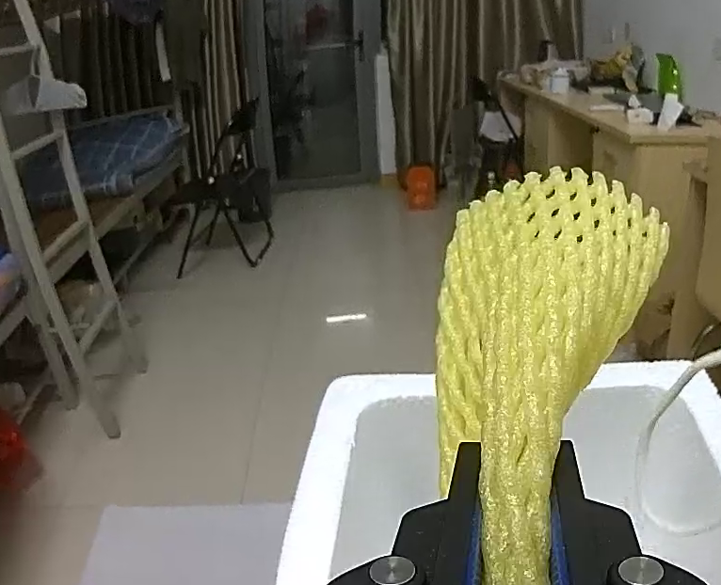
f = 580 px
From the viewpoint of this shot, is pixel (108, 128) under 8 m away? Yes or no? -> yes
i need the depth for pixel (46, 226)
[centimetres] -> 221.2 cm
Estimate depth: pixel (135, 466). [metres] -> 1.582 m
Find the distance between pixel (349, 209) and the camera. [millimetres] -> 3412 mm
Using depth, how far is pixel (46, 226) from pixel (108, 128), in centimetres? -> 115.9 cm
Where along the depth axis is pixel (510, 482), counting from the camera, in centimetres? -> 10.2 cm
